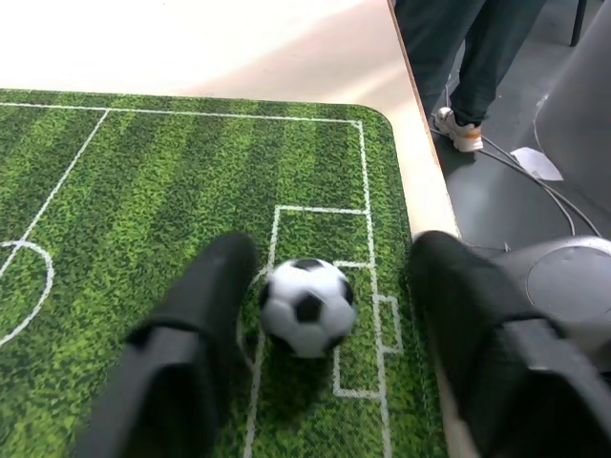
Width of the ball greater than 2 inches?
A. No
B. Yes
A
Compute the norm of the vector from the ball to the field mat.
A. 1.6 inches
B. 3.0 inches
B
The field mat and the ball: which one is nearer to the camera?
A. the ball
B. the field mat
A
